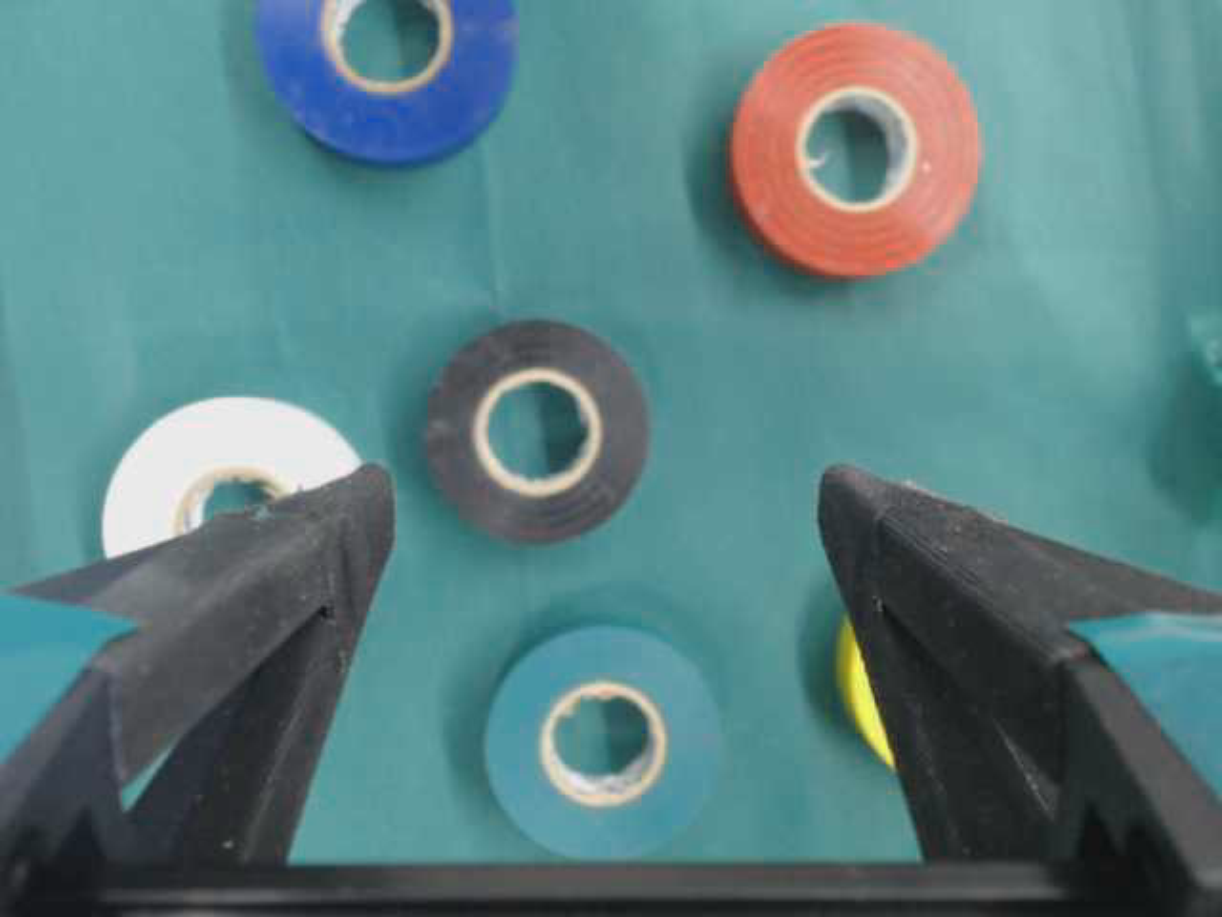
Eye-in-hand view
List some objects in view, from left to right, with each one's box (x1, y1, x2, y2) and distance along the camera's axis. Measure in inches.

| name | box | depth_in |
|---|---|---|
| white tape roll | [103, 397, 361, 556] | 14.1 |
| dark blue tape roll | [256, 0, 517, 164] | 14.2 |
| black tape roll | [426, 321, 649, 543] | 14.5 |
| light blue tape roll | [485, 627, 722, 860] | 14.7 |
| red tape roll | [731, 25, 981, 279] | 14.5 |

